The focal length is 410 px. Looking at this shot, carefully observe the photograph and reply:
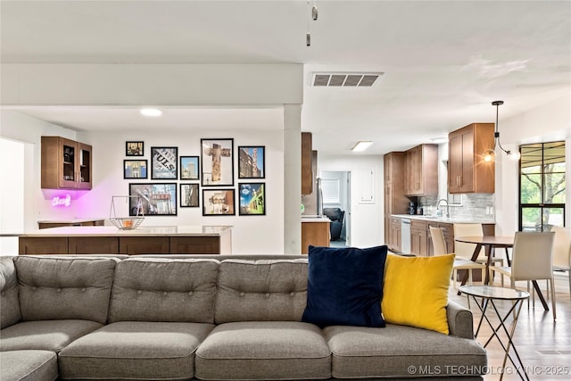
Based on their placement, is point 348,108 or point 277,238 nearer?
point 348,108

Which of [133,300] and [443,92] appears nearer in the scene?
[133,300]

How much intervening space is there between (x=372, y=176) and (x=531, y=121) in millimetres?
5240

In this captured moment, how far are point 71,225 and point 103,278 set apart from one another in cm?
406

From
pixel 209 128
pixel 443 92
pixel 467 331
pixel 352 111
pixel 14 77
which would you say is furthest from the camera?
pixel 209 128

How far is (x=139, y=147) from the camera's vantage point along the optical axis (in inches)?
280

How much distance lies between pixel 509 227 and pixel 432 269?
13.9 feet

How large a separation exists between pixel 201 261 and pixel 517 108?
464cm

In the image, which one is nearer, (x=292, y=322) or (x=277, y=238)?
(x=292, y=322)

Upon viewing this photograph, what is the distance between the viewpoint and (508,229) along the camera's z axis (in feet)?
19.4

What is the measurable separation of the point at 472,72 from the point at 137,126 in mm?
4982

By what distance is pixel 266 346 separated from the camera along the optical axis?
2107 mm

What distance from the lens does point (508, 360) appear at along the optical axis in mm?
2971

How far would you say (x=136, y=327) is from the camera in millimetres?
2408

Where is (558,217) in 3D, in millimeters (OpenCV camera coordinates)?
(3750, 368, 5691)

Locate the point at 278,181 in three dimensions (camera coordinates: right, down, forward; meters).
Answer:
(-0.11, -0.15, 7.00)

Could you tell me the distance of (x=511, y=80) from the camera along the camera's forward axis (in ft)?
13.5

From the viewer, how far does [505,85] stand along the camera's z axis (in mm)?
4281

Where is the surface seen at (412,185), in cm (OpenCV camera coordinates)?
(280, -12, 912)

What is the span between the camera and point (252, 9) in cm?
265

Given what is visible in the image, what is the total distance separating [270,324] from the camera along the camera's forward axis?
96.3 inches

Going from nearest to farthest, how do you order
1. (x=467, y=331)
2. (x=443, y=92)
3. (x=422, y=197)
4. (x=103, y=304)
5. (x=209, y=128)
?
1. (x=467, y=331)
2. (x=103, y=304)
3. (x=443, y=92)
4. (x=209, y=128)
5. (x=422, y=197)

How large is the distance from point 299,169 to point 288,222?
50 centimetres
